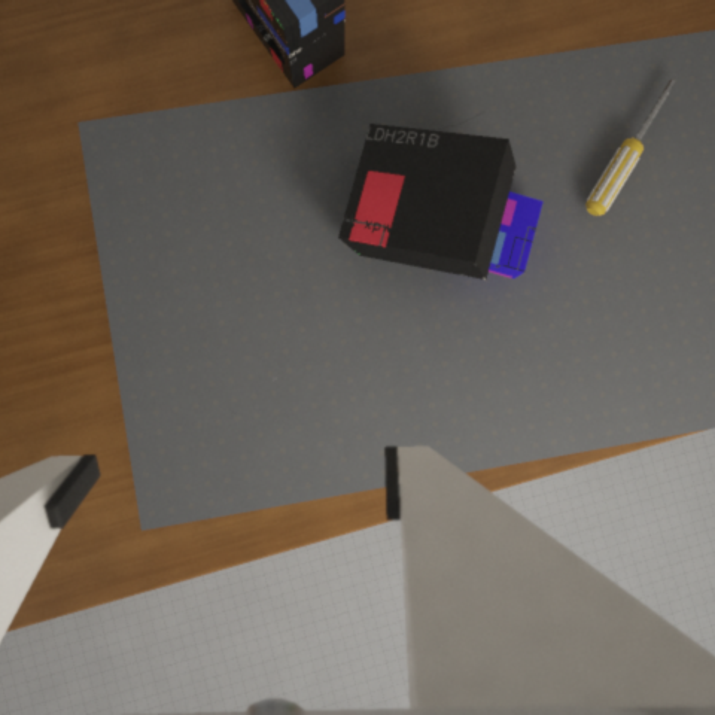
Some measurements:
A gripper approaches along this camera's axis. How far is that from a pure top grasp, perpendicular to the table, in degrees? 3 deg
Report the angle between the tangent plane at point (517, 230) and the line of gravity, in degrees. 90 deg
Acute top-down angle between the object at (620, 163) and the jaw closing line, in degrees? 56 deg
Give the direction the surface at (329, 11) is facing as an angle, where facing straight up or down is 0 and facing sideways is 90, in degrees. 89 deg
